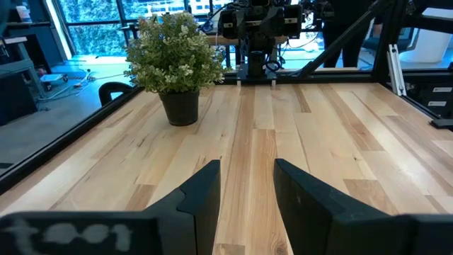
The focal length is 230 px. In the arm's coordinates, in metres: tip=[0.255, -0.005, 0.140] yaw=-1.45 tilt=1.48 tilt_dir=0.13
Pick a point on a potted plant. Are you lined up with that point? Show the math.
Potted plant: at (173, 59)
Where the gripper would land if it went straight down: below the image
Offset right in the image ≈ -0.106 m
Offset up in the image ≈ 0.316 m
Image right, in the arm's axes = (cos(yaw), sin(yaw)) = (cos(-1.45), sin(-1.45)) = (0.121, -0.993)
Image up, in the arm's axes = (-sin(yaw), cos(yaw)) = (0.993, 0.121)
Move = offset right × image right + offset up × image up = -0.106 × (0.121, -0.993) + 0.316 × (0.993, 0.121) = (0.301, 0.143) m
Target = tip + move = (0.255, -0.005) + (0.301, 0.143) = (0.556, 0.138) m
Distance to move = √(0.301² + 0.143²) = 0.333 m
Lined up (within 0.02 m)? 0.333 ≥ 0.02, so no
